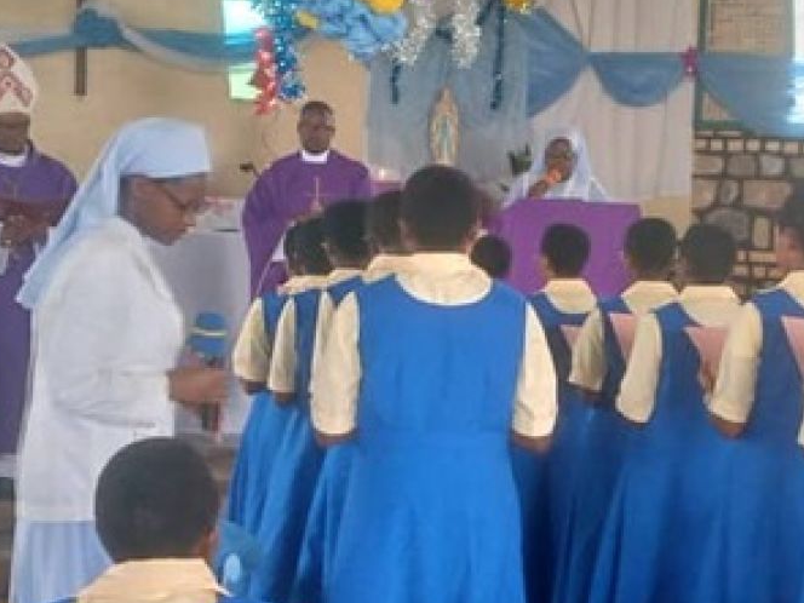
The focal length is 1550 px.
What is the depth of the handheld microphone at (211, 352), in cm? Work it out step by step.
Opposite edges: (204, 311), (217, 431)
Real span across the line of sight ≈ 30.0 cm
Apparent span = sqrt((217 - 204)^2 + (431 - 311)^2) = 121 px
Distance from the camera = focal length * real span / apparent span = 1550 * 30.0 / 121 = 384.3 cm
